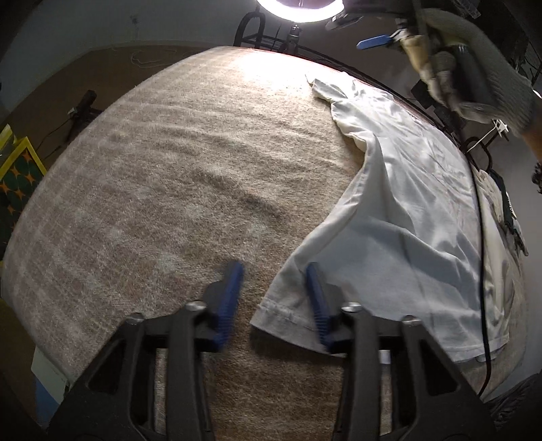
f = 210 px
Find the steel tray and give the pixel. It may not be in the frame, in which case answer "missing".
missing
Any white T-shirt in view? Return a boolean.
True
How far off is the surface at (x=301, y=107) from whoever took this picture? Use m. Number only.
0.253
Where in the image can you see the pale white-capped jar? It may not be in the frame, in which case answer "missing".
missing
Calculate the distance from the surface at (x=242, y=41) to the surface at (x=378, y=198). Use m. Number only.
0.829
